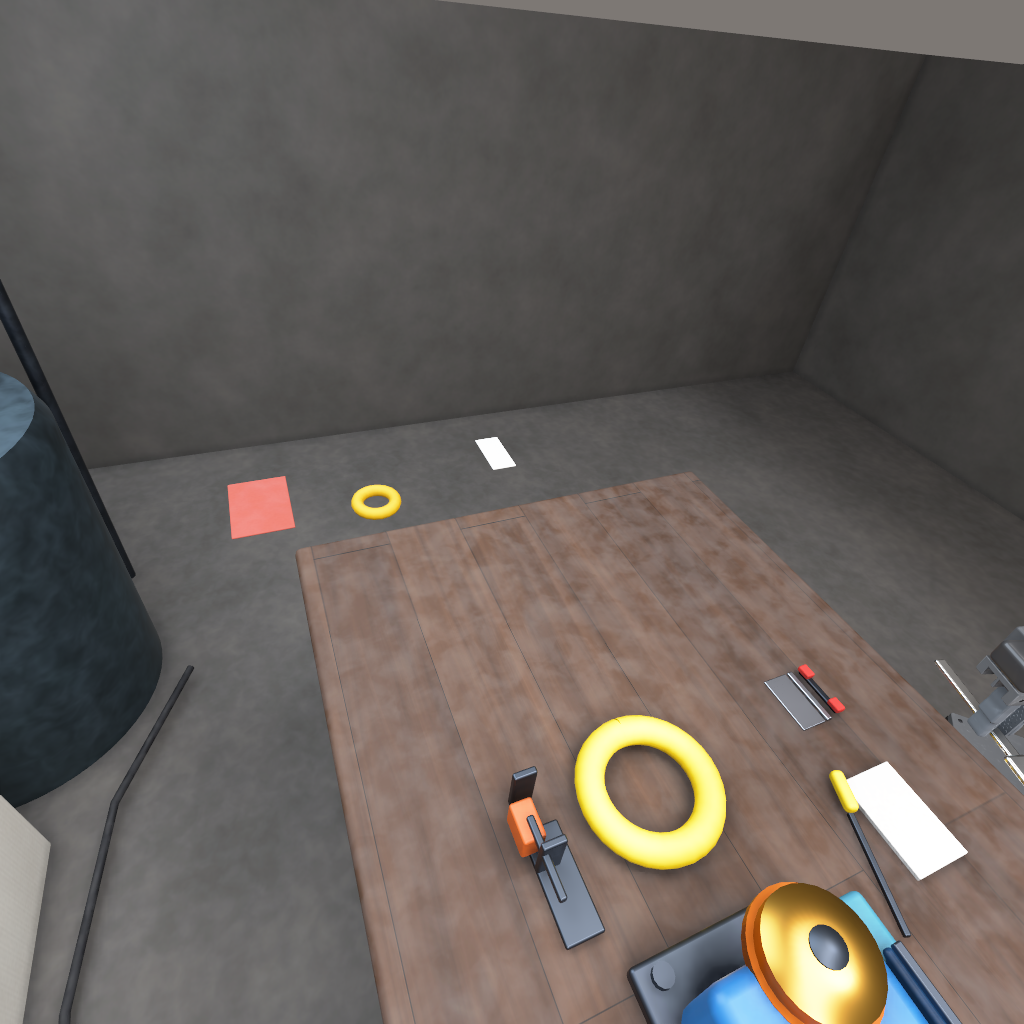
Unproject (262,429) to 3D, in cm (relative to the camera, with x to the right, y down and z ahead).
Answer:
(-111.3, -36.8, 264.1)

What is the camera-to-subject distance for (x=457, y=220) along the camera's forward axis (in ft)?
7.870

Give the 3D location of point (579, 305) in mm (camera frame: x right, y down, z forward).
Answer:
(327, -999, 2864)

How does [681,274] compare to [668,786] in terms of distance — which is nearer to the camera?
[668,786]

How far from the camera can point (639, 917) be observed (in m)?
0.684

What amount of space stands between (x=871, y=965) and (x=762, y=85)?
3.090 metres

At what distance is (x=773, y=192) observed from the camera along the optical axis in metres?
2.882

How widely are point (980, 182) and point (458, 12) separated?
7.754 feet

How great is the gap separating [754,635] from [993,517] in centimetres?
248.1

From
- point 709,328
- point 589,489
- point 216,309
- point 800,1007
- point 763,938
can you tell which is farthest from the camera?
point 709,328

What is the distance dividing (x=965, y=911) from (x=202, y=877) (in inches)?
57.93

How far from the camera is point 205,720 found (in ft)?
5.457

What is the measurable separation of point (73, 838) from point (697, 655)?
1.520 m

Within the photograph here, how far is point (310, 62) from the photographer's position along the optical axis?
6.285 ft

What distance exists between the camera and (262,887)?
1366 mm

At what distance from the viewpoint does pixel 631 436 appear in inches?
118.26

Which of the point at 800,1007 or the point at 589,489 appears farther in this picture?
the point at 589,489

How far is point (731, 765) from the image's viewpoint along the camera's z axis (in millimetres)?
837

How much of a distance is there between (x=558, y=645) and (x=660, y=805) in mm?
280

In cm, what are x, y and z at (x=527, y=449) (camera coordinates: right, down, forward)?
(7.4, -30.0, 283.6)

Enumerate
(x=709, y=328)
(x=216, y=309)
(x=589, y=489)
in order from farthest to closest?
(x=709, y=328) > (x=589, y=489) > (x=216, y=309)

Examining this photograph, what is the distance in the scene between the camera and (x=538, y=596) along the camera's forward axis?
3.447ft

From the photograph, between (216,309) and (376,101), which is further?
(216,309)
